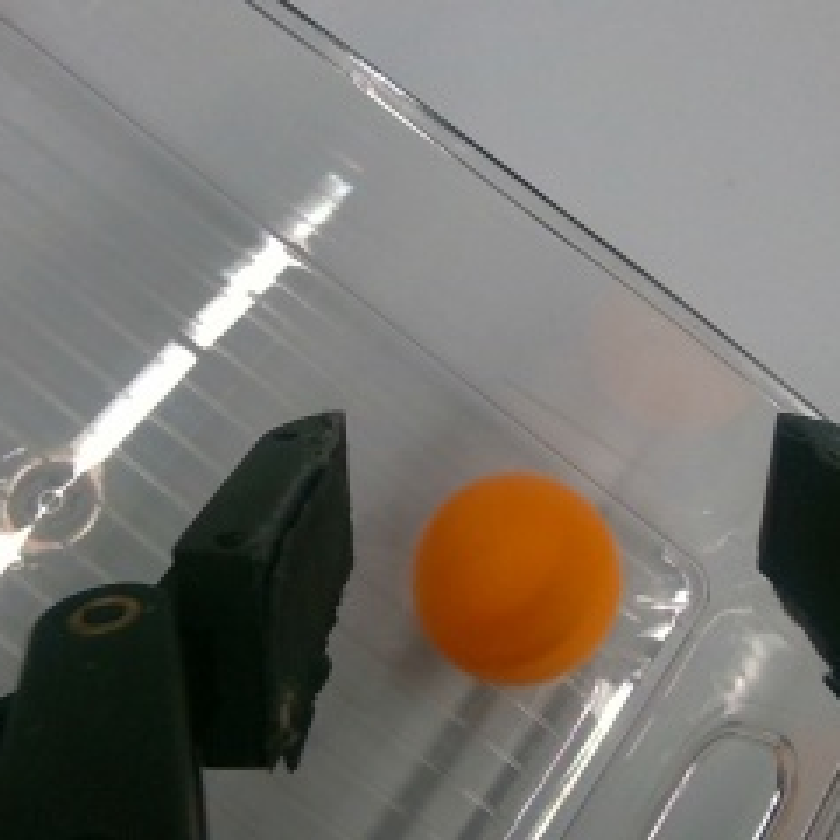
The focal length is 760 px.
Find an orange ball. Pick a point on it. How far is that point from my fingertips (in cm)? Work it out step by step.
Where the fingertips would meet: at (558, 470), depth ≈ 11.4 cm
Orange ball: at (516, 551), depth ≈ 16.6 cm
Ahead = object depth - fingertip depth = 16.6 - 11.4 = 5.2 cm
Right of the fingertips ≈ -0.5 cm
Down from the fingertips ≈ 2.1 cm
Straight-line distance = √(ahead² + right² + down²) = √(5.2² + (-0.5)² + 2.1²) = 5.6 cm
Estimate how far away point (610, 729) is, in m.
0.175
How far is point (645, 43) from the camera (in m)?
0.218
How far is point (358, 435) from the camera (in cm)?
17.9
